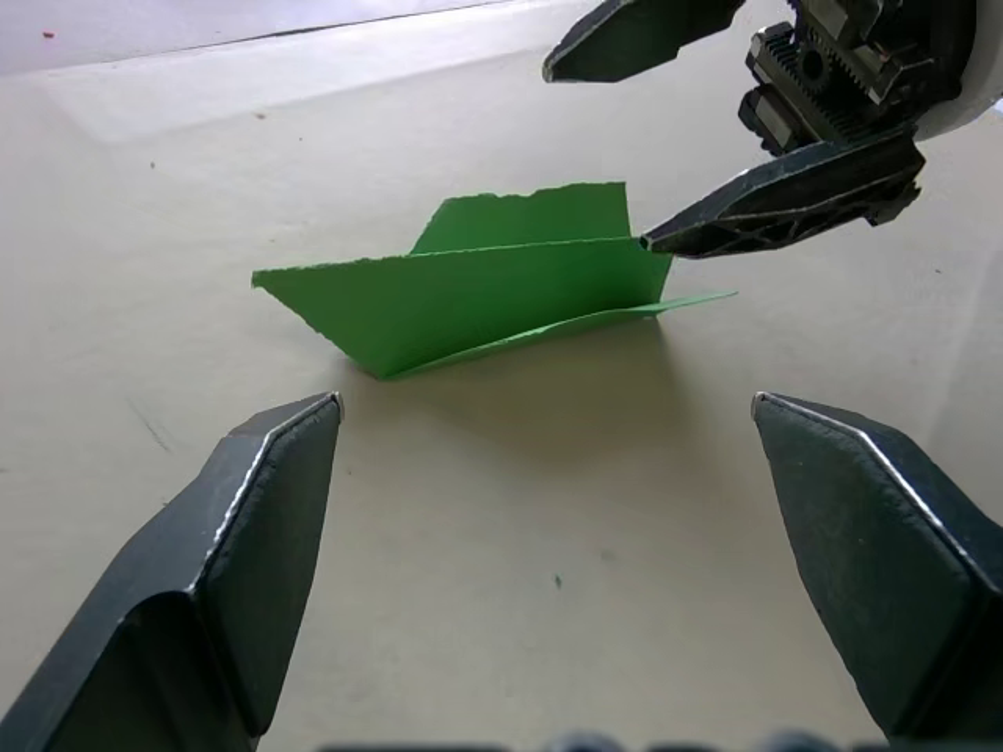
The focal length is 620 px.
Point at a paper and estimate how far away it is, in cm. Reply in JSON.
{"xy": [503, 273], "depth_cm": 18.3}
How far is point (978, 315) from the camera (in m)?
0.290
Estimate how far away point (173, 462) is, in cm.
15.2
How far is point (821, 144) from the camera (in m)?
0.160
